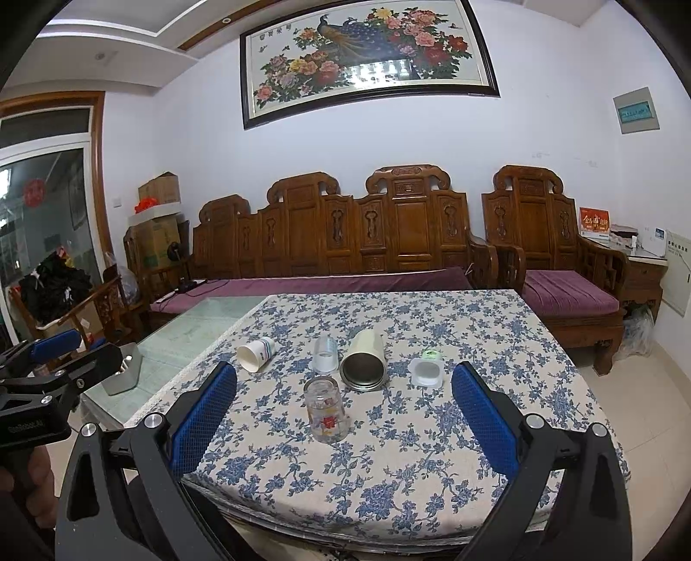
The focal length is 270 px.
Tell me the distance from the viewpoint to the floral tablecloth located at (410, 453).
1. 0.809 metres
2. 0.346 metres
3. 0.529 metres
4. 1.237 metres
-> 2. 0.346 metres
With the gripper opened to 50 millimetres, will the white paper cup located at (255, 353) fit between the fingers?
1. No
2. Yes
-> 1. No
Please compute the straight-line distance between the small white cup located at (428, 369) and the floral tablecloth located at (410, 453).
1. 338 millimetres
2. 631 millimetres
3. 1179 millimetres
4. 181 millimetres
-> 4. 181 millimetres
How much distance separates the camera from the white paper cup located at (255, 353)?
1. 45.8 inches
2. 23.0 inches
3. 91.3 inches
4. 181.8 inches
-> 2. 23.0 inches
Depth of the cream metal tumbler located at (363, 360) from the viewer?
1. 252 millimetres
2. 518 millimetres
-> 2. 518 millimetres
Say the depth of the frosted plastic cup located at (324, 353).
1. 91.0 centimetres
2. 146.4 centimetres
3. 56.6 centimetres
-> 3. 56.6 centimetres
